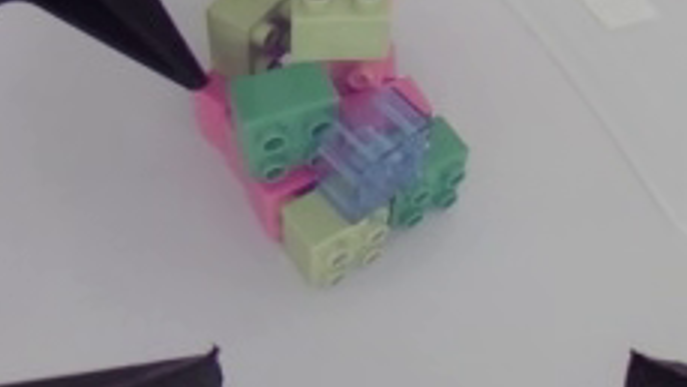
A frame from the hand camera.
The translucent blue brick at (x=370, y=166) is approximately 40 mm in width.
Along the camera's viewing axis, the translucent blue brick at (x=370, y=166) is 209 mm out.
